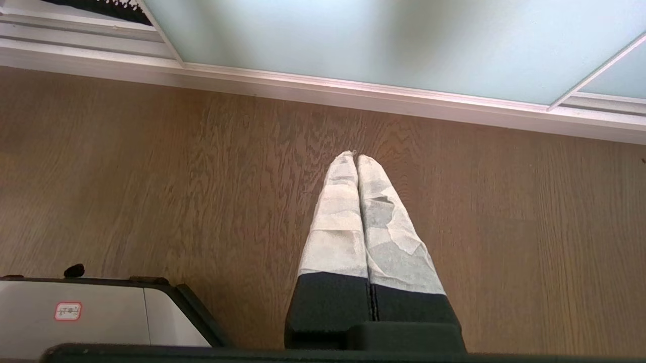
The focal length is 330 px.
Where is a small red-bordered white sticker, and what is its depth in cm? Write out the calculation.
Location: (68, 308)
Endpoints: (55, 310), (81, 311)
Size in pixels = √((81 − 55)² + (311 − 310)²) = 26 px
Real size ≈ 3.3 cm
Depth = focal length × real size ÷ size in pixels = 330 × 3.3 ÷ 26 = 41.9 cm
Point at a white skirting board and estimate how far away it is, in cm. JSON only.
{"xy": [23, 54], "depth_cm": 76.9}
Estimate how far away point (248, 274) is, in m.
0.686
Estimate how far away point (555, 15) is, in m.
0.484
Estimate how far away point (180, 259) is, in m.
0.693
